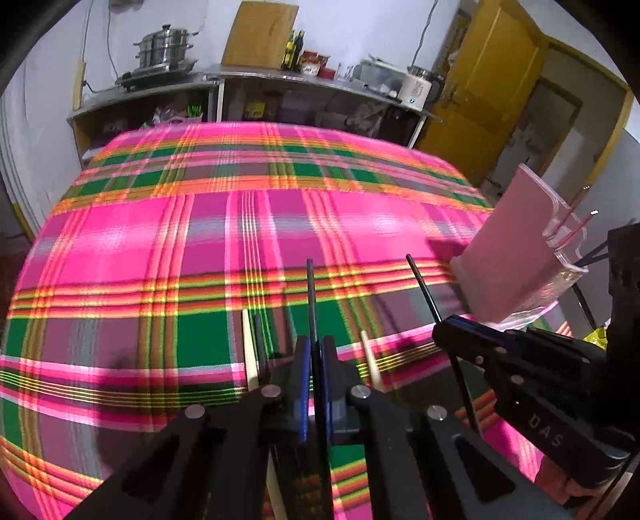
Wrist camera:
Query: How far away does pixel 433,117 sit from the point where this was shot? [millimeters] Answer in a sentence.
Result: The camera is 986 mm from pixel 433,117.
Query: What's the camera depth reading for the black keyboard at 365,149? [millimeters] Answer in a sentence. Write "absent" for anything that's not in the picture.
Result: absent
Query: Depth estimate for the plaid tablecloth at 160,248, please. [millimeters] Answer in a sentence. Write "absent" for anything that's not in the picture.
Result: It's roughly 170 mm from the lens.
